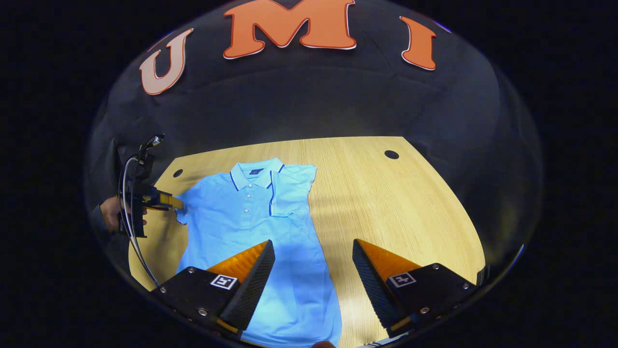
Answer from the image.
In camera coordinates, the wooden desk at (x=386, y=208) has a depth of 297 millimetres.
In this photo, of point (x=212, y=204) and point (x=404, y=235), the one closer to the camera is point (x=404, y=235).
The image puts point (x=400, y=100) at a depth of 395 millimetres.
From the camera's viewpoint, the farther of point (x=300, y=121) and point (x=361, y=192) is point (x=300, y=121).
